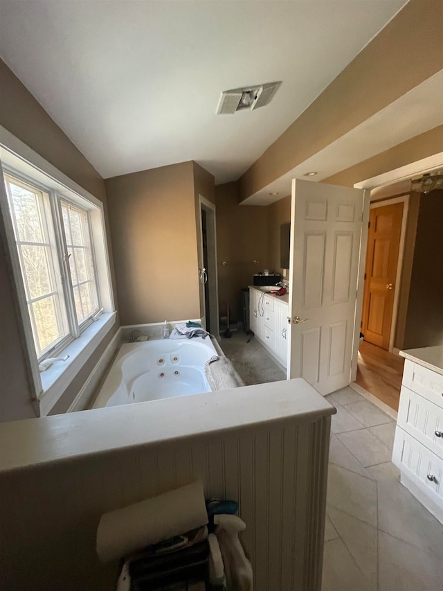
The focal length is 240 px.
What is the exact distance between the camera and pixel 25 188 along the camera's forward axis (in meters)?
1.27

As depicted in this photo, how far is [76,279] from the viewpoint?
1.81 meters

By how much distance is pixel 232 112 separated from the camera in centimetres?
171

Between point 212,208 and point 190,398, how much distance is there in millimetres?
3158

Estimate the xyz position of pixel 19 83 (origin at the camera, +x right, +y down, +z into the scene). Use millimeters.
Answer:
(-846, -885, 989)

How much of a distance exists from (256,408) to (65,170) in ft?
5.60

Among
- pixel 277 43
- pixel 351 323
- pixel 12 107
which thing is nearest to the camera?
pixel 12 107

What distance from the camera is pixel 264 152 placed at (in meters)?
2.82

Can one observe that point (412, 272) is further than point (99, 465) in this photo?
Yes

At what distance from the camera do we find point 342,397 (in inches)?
90.4

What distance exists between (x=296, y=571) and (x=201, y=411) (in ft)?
2.25

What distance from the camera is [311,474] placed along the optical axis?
28.0 inches

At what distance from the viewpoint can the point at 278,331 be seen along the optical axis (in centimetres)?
302

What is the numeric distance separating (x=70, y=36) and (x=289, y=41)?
974mm

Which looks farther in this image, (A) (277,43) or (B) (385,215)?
(B) (385,215)

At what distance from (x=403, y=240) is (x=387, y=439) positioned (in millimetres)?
2280

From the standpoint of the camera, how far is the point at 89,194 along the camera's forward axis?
6.23 ft

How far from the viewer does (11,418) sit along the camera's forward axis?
2.75 ft

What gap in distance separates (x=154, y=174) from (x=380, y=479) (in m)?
3.19

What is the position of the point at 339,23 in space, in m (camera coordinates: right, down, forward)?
(0.55, -1.27, 1.11)

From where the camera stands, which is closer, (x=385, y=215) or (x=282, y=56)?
(x=282, y=56)

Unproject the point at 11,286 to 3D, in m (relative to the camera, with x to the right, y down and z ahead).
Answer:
(-0.78, -0.03, 0.88)

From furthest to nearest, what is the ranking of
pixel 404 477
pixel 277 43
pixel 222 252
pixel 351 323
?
pixel 222 252 > pixel 351 323 > pixel 404 477 > pixel 277 43
